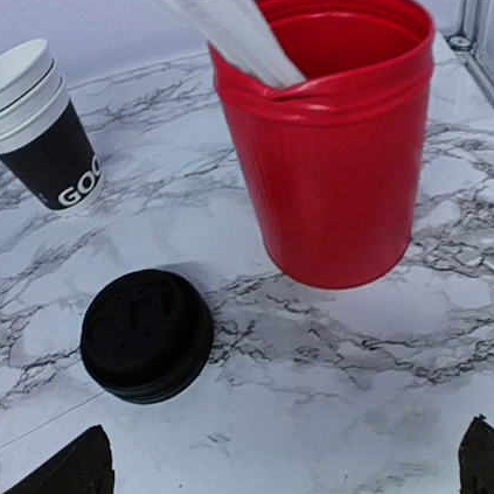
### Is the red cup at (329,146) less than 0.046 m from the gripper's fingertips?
No

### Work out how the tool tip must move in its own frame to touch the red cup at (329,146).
0.018 m right, 0.057 m up, 0.096 m forward

